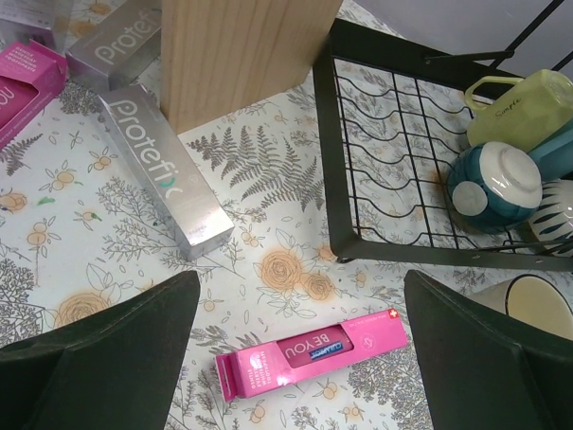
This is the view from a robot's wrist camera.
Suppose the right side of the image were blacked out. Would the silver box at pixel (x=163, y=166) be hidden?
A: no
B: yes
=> A
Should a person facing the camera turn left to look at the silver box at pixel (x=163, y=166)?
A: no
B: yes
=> A
